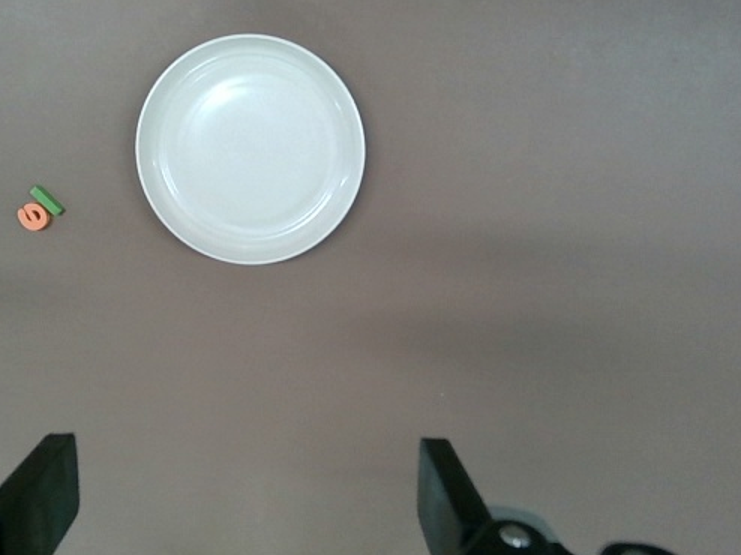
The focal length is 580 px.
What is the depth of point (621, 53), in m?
0.508
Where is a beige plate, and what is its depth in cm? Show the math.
Location: (251, 149)
Opposite edges: (135, 150), (366, 150)
Size in pixels = 366 - 135 = 231 px
Actual size ~ 19.9 cm
Distance = focal length * actual size / size in pixels = 580 * 19.9 / 231 = 50.0 cm
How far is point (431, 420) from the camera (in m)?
0.588
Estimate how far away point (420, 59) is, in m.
0.509
